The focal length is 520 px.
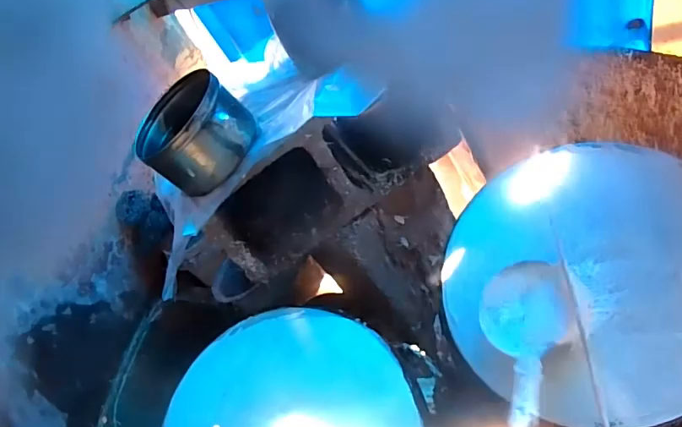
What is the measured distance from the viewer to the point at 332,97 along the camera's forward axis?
58.4 centimetres

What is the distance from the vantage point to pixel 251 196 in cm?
75.0

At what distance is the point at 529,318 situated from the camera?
48.0cm

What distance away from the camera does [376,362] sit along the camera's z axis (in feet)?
1.775

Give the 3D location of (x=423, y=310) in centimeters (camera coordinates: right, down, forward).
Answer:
(14.6, 17.3, 90.8)

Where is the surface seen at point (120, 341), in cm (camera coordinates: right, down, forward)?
(-48.8, 23.5, 102.5)

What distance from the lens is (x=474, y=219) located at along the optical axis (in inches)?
24.10

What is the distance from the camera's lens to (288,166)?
0.749m

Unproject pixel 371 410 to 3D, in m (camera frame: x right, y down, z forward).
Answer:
(0.027, 0.202, 0.512)

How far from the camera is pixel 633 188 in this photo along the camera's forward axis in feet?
1.743

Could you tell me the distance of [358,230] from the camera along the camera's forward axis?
755mm

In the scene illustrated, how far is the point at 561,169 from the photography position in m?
0.593
